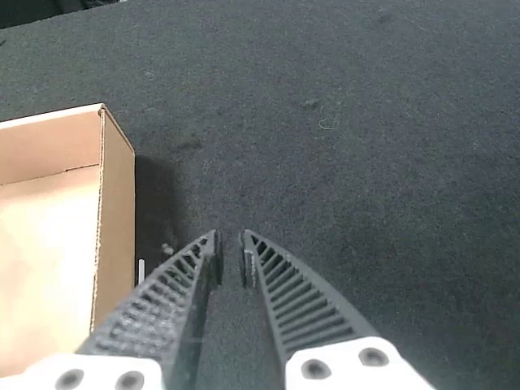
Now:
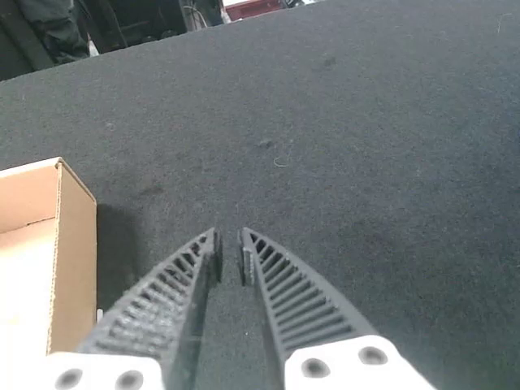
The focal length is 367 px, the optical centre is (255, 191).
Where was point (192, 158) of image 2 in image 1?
[232, 115]
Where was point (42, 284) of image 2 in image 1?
[81, 231]
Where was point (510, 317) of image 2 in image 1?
out of view
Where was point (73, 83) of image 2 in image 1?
[110, 27]
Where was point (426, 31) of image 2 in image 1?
out of view
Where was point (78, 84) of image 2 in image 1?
[115, 28]
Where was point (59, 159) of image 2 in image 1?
[102, 106]
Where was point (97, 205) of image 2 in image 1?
[136, 156]
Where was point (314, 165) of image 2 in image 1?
[362, 130]
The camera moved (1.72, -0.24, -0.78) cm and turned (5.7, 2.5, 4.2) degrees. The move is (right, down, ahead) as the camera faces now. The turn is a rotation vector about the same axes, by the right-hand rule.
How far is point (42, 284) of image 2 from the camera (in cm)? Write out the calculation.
Match in image 1: (81, 231)
Lens distortion: small
With the camera's turn undone = (81, 231) rotated by (-5.7, -2.5, -4.2) degrees = (63, 284)
Disparity in x = 63 - 42 = 21 px
Pixels from centre = 63 - 255 = -192 px
Depth = (focal length * move right - pixels from centre * move ahead) / disparity = (367 * 1.72 - (-192) * (-0.78)) / 21 = (631.24 - 149.76) / 21 = 481.48 / 21 = 22.9 cm
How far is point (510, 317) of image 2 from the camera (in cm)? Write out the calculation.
Match in image 1: out of view, so can't triangulate
Estimated depth ≈ 19.5 cm
